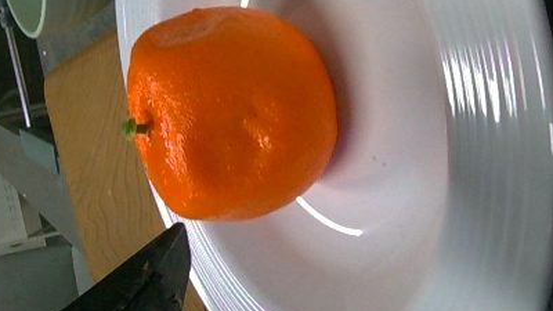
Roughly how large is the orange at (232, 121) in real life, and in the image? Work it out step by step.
Physical size ≈ 6.4 cm
Edges: (226, 8), (238, 219)
Size in pixels = √((238 - 226)² + (219 - 8)²) = 211 px
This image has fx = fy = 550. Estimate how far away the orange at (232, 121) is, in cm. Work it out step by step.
Depth = focal length × physical size / size in pixels = 550 × 6.4 / 211 = 16.7 cm
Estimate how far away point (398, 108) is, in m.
0.161
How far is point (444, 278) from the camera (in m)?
0.130
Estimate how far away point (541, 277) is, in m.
0.103
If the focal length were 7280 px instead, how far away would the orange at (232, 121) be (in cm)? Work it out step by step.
Depth = focal length × physical size / size in pixels = 7280 × 6.4 / 211 = 220.8 cm
